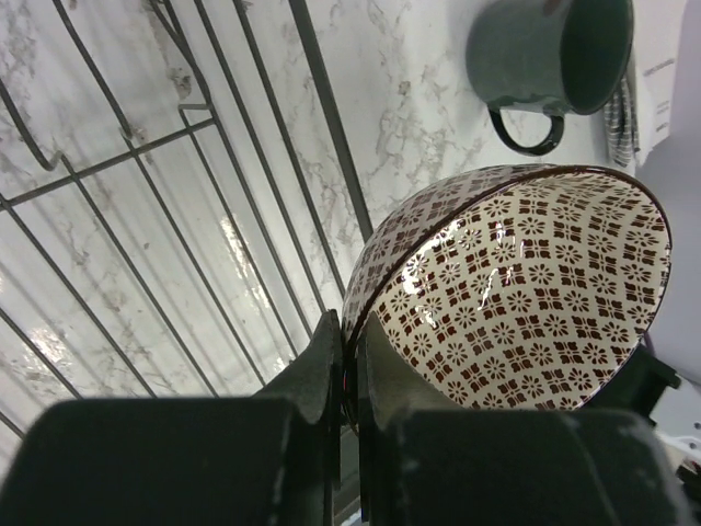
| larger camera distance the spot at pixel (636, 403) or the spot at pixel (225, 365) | The spot at pixel (636, 403) |
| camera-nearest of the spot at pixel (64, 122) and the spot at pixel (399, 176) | The spot at pixel (64, 122) |
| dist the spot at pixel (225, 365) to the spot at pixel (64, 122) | 181 millimeters |
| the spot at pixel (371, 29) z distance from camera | 292 millimeters |
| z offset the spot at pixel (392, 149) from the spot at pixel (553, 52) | 55 millimeters |
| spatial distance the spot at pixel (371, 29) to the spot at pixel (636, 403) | 383 millimeters |
